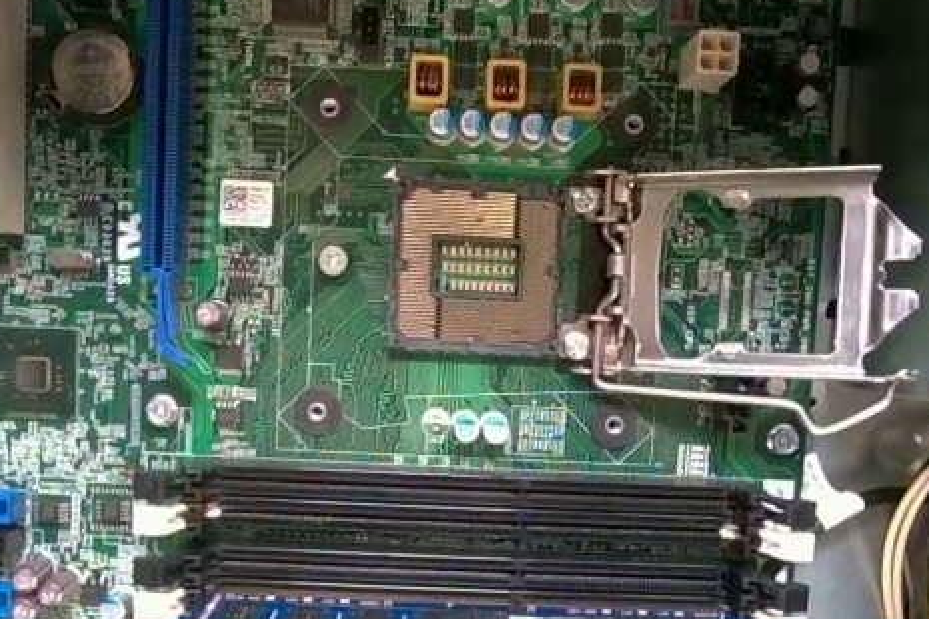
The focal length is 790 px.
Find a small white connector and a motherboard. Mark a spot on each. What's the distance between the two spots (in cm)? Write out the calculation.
Small white connector: pixel (710, 56), depth ≈ 18.2 cm
Motherboard: pixel (230, 230), depth ≈ 19.7 cm
Gap across the image ≈ 12.1 cm
Depth gap = 19.7 − 18.2 = 1.5 cm
Total distance = √(gap across the image² + depth gap²) = √(12.1² + 1.5²) = 12.2 cm
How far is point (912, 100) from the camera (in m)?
0.18
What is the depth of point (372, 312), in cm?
19.8
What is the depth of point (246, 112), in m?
0.19
